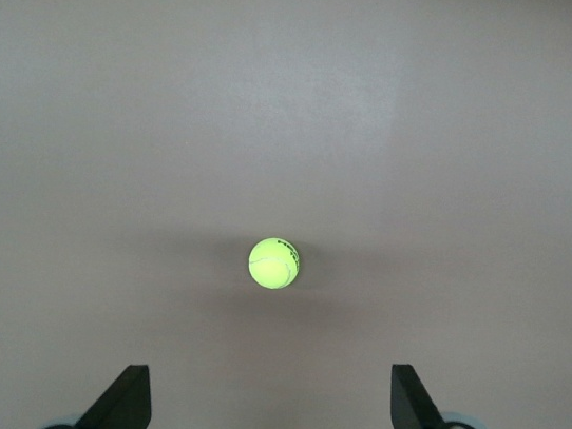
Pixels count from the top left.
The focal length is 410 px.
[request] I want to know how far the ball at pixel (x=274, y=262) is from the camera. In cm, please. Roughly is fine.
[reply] 49 centimetres
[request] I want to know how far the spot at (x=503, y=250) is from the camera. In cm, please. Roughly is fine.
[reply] 55 centimetres
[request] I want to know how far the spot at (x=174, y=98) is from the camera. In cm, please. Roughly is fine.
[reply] 53 centimetres
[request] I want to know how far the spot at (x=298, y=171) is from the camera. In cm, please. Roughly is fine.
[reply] 55 centimetres
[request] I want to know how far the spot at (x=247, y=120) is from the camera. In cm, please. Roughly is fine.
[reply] 54 centimetres
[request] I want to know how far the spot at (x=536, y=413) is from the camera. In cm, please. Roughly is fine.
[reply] 59 centimetres
